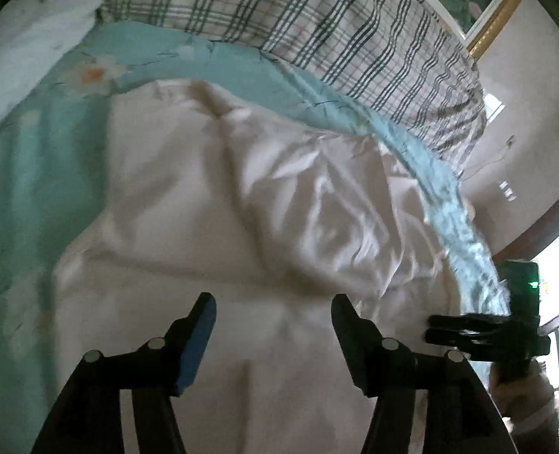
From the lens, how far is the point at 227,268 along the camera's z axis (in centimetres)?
17.5

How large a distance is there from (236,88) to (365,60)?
1.042 feet

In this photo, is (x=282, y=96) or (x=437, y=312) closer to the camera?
(x=437, y=312)

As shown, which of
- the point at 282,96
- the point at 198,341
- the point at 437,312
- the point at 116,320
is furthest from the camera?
the point at 282,96

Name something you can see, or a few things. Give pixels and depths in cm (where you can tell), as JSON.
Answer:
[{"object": "plaid blanket", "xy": [355, 43], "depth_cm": 37.4}, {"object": "teal floral bedsheet", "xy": [28, 178]}]

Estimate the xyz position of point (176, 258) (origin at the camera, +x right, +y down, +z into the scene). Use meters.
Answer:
(-0.074, 0.022, 0.157)

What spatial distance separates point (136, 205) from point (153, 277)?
5.7cm

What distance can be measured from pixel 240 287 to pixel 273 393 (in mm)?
85

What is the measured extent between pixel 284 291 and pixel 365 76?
0.52m

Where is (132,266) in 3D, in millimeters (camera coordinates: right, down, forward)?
(-101, 26, 140)

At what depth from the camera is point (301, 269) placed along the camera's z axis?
7.24 inches

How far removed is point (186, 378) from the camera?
0.07 m

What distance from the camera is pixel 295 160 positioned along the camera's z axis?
0.26m

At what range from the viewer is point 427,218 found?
1.267 feet

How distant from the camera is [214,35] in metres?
0.33

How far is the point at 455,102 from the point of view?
0.55 metres

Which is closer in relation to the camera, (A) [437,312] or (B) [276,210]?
(B) [276,210]

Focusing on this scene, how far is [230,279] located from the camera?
17.2cm
